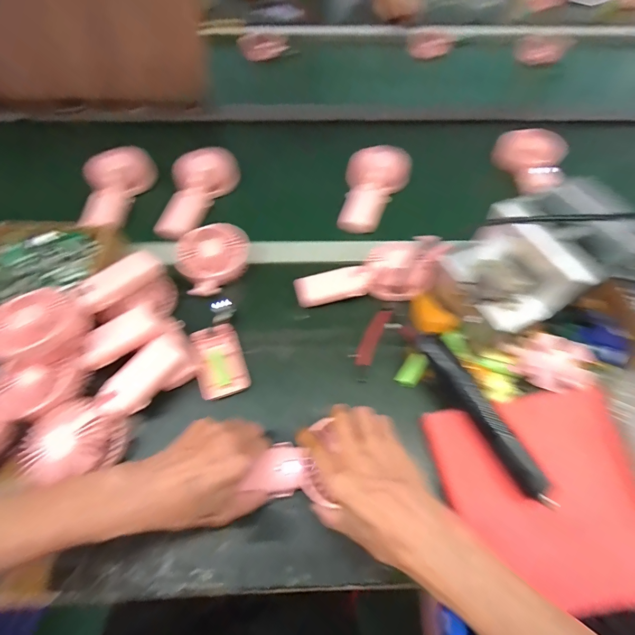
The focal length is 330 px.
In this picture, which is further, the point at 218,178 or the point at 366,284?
the point at 218,178

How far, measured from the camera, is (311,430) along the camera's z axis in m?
0.36

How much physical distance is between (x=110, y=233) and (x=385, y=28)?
0.86 meters

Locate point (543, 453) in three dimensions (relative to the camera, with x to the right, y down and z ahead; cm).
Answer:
(24.9, 15.0, 36.0)

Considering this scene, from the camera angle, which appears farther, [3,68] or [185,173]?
[3,68]

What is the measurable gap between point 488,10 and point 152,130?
1.07 meters

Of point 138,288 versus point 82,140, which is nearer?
point 138,288

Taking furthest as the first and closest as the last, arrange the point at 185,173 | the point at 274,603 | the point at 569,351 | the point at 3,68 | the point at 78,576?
the point at 3,68
the point at 185,173
the point at 569,351
the point at 274,603
the point at 78,576

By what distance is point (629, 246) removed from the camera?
1.123ft

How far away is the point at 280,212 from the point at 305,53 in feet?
1.73

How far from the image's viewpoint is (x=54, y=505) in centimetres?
24.8

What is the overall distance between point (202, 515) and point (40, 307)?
284mm

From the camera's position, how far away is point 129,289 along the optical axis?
41.0 centimetres

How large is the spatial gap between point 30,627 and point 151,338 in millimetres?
879

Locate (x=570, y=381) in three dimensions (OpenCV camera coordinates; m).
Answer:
(0.310, 0.078, 0.400)

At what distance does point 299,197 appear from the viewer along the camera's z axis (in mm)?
664

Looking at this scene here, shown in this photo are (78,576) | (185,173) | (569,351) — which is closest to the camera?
(78,576)

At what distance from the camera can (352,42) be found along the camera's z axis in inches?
33.47

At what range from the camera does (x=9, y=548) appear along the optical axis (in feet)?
0.74

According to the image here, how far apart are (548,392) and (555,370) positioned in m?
0.04

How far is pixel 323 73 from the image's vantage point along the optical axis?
2.943 ft

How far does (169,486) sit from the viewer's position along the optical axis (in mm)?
272

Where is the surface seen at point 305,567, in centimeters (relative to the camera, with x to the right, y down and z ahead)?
(-1.2, 25.4, 33.2)
